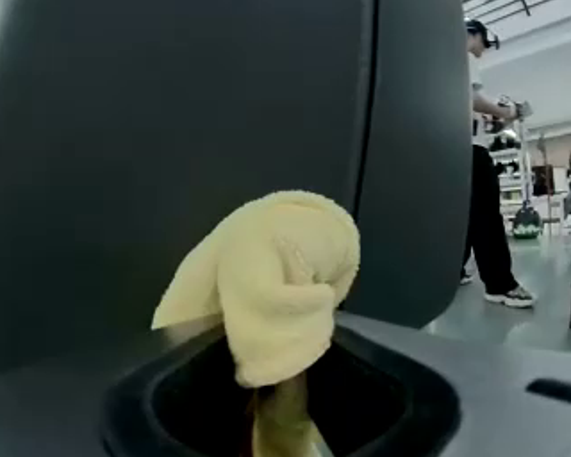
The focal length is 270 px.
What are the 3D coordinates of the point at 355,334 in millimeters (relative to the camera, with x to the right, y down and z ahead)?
(27, 42, 104)

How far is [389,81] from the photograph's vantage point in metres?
0.15

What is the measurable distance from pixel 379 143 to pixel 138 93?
0.14 m

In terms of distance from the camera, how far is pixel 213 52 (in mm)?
98

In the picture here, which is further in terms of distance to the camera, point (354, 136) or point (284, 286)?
point (354, 136)

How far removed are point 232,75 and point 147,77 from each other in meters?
0.04

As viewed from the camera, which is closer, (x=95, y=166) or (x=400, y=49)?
(x=95, y=166)

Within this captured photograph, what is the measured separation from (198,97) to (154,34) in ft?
0.11

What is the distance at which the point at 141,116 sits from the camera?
9.4 cm

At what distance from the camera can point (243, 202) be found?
0.413 feet

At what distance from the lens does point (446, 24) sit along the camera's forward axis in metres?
0.18

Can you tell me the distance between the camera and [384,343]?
0.343 feet

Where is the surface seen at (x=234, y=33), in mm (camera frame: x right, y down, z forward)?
(-22, -86, 99)

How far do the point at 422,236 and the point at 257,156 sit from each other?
0.545 feet

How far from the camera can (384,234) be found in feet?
0.62

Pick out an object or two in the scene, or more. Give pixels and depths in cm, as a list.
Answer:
- cloth [272,286]: 9.8 cm

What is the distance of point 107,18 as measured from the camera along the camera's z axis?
2.96 inches

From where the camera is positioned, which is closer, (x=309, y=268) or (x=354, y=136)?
(x=309, y=268)
